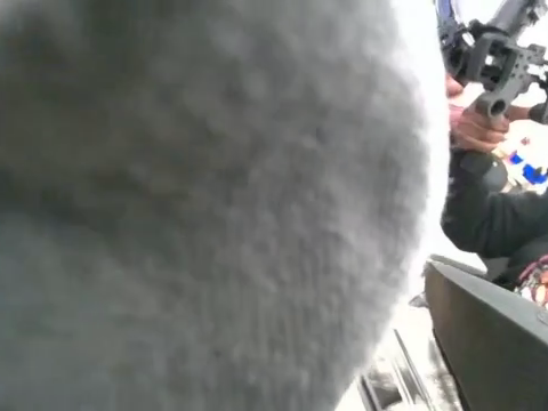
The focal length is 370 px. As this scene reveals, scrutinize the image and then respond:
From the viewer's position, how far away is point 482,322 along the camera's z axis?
0.244ft

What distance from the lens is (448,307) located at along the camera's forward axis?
0.292 ft

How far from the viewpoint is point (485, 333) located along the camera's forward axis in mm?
73

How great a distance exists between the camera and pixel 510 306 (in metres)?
0.07

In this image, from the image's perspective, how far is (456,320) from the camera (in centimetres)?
8.5

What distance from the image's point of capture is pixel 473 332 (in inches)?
3.08

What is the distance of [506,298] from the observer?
74 mm

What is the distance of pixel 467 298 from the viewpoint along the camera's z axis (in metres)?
0.08
